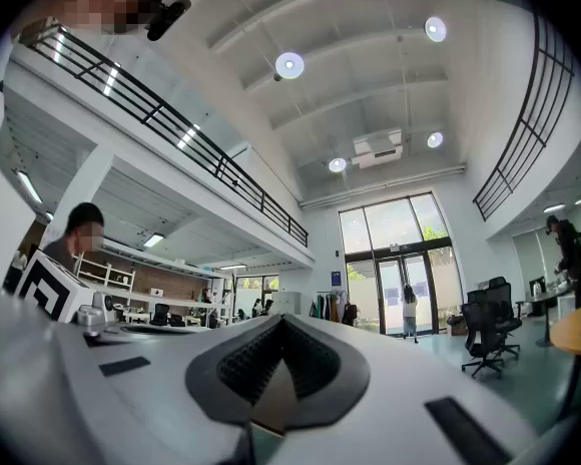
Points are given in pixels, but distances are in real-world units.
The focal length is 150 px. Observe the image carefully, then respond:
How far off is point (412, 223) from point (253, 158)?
5302 mm

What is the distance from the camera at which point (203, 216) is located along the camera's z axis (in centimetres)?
209.4

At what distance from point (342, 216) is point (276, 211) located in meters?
2.788

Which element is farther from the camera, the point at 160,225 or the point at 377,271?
the point at 377,271

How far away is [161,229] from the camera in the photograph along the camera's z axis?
2.807 metres

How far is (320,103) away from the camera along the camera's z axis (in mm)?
3655

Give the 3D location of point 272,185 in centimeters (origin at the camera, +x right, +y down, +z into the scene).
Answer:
(-52.0, -141.0, 446.0)

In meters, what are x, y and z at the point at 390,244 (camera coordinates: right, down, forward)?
(3.230, 0.342, 4.441)

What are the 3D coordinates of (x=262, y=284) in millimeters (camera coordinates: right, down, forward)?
(-1112, 2100, 5874)

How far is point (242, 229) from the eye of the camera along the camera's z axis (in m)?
2.481

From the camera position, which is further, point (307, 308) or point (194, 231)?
point (307, 308)

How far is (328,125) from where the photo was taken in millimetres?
4154

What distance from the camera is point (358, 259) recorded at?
15.570 feet

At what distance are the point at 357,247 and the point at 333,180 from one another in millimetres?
2798

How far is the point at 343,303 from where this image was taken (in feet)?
13.353

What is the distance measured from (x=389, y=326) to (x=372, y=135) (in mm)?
5485

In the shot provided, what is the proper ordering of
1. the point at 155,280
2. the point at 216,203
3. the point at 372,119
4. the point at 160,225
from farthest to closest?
the point at 155,280 > the point at 372,119 > the point at 160,225 > the point at 216,203

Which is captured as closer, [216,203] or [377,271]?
[216,203]

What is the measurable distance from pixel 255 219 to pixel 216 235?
1.200 meters

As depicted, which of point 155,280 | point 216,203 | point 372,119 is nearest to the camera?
point 216,203

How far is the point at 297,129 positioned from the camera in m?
4.311

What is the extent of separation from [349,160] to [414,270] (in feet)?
12.841

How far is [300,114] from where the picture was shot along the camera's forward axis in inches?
153.73
